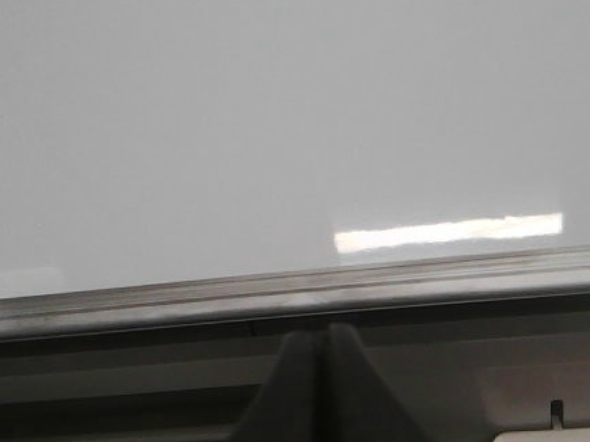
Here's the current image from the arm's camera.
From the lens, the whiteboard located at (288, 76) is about 32 centimetres away.
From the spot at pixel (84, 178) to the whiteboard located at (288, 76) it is 12 centimetres.
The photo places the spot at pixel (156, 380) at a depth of 38 centimetres.
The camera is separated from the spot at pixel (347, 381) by 9 centimetres.
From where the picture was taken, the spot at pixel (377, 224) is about 32 centimetres away.
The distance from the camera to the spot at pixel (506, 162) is 30 centimetres.
